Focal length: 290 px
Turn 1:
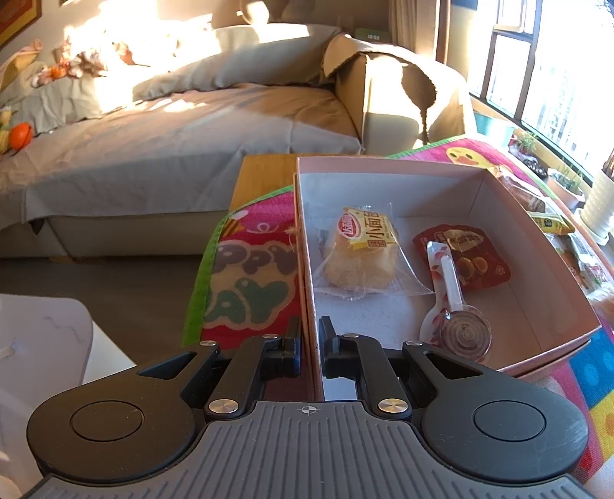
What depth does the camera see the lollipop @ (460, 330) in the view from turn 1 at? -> 17 cm
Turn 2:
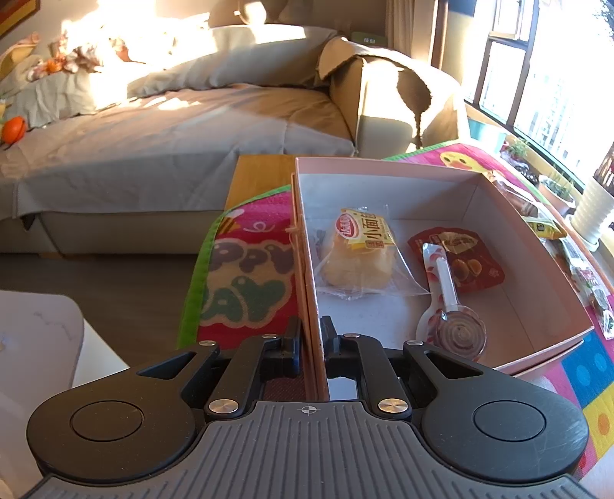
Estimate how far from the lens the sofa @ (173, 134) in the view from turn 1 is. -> 65 cm
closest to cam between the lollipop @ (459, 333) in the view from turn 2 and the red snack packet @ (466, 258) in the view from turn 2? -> the lollipop
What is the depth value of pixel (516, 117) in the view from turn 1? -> 208 cm
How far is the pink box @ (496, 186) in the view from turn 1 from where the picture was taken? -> 23 cm
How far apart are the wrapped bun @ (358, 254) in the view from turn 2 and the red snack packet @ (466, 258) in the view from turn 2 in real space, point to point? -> 11 cm
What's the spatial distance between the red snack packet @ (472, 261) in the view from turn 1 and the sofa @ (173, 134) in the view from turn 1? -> 73 cm
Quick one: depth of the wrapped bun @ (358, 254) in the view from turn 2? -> 20 cm
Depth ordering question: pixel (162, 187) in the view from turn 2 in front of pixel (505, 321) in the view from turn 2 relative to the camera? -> no
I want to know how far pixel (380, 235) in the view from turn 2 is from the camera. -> 21 cm
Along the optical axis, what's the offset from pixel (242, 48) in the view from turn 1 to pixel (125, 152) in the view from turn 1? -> -29 cm
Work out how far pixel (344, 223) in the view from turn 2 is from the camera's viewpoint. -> 21 cm
